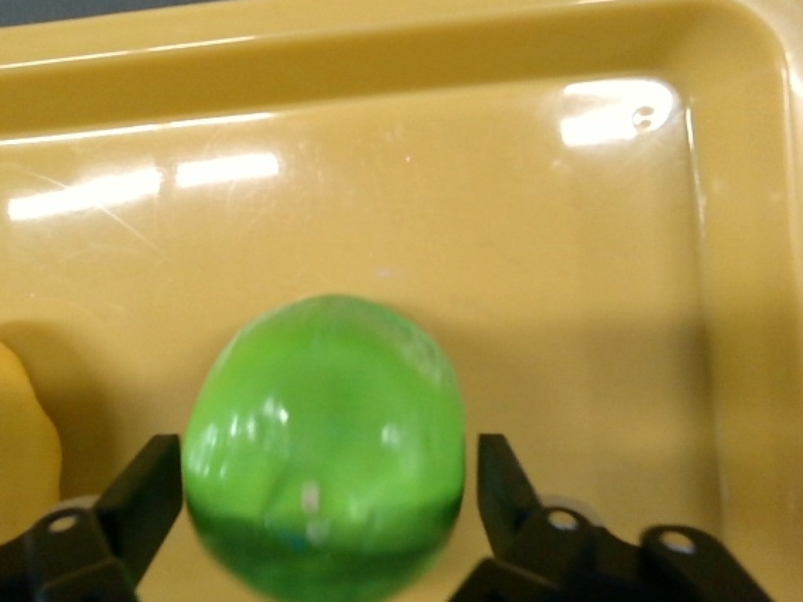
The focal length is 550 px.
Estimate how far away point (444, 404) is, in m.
0.127
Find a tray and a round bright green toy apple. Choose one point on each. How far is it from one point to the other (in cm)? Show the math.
Tray: pixel (540, 160), depth ≈ 18.1 cm
Round bright green toy apple: pixel (324, 459), depth ≈ 11.7 cm
Offset in the image plane ≈ 10.2 cm
Depth offset = 18.1 - 11.7 = 6.4 cm
Distance = sqrt(offset in the image plane^2 + depth offset^2) = sqrt(10.2^2 + 6.4^2) = 12.0 cm
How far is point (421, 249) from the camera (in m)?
0.184
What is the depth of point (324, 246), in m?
0.185
